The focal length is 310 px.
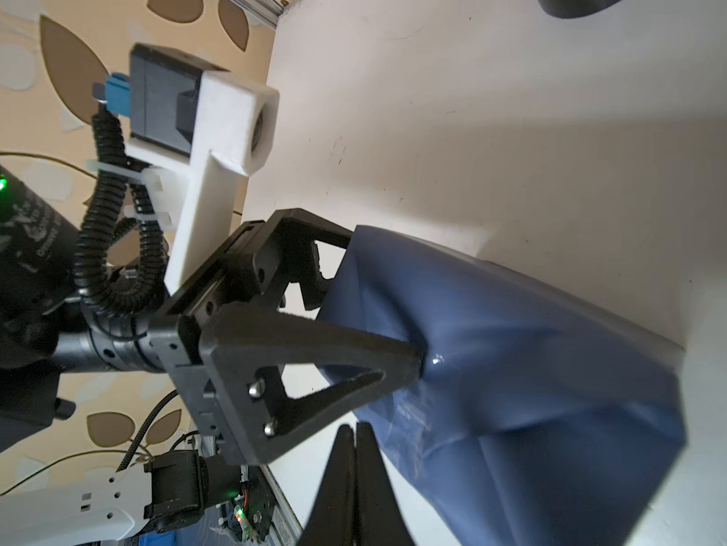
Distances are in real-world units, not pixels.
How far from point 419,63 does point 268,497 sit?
0.55 metres

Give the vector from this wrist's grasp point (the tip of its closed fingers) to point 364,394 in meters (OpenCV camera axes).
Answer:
(0.004, -0.001, 0.033)

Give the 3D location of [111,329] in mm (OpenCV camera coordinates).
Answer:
(-122, 25, 143)

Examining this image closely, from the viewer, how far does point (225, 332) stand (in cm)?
10.4

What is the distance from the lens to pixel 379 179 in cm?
33.9

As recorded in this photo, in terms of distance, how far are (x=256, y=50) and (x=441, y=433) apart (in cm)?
78.7

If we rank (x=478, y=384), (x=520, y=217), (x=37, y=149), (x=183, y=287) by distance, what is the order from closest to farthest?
(x=478, y=384) → (x=183, y=287) → (x=520, y=217) → (x=37, y=149)

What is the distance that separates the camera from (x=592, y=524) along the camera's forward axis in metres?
0.08

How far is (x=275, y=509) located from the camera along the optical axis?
1.404 ft

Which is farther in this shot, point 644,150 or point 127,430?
point 127,430

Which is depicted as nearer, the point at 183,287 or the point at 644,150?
the point at 183,287

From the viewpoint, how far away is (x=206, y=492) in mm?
431

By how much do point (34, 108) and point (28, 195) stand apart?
55.7 cm

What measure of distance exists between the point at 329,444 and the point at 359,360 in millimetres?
291

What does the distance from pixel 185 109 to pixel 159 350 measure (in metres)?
0.09

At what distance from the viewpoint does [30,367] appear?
15.8 cm

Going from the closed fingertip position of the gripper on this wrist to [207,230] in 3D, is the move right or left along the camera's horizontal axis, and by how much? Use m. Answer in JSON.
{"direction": "left", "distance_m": 0.066}

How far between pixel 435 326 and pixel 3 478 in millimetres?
872

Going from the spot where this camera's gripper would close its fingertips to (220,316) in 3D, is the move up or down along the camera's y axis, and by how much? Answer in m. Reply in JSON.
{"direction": "up", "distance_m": 0.034}

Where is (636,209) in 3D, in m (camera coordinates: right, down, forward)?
(0.158, -0.035, 0.180)

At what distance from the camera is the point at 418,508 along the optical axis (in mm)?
268

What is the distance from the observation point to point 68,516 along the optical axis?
31.8 centimetres

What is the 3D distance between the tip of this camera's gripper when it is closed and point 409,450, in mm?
37

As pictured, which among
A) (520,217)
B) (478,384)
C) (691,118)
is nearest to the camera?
(478,384)

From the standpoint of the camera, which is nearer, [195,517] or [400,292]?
[400,292]

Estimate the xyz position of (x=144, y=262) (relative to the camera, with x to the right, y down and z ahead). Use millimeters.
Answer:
(-105, -5, 143)

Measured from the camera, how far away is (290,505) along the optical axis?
41.2cm
